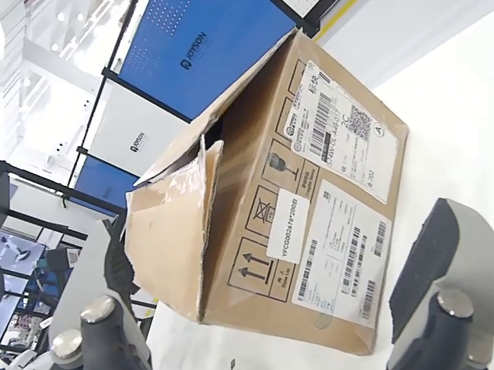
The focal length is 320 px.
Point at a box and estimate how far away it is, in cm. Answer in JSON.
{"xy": [261, 222], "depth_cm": 22.2}
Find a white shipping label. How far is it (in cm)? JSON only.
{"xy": [287, 234], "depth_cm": 23.2}
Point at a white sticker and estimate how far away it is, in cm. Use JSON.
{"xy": [338, 281], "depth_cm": 25.3}
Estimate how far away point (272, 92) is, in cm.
24.4
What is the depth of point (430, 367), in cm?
6.5
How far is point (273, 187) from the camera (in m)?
0.23
